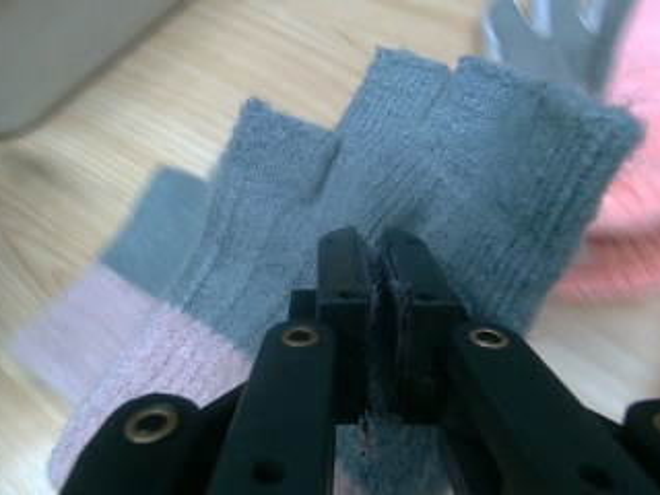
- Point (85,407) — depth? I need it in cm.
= 18.0
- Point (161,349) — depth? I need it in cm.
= 17.5
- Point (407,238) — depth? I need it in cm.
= 10.4
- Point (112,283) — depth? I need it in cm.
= 20.3
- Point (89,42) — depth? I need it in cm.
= 27.8
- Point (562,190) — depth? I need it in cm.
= 9.5
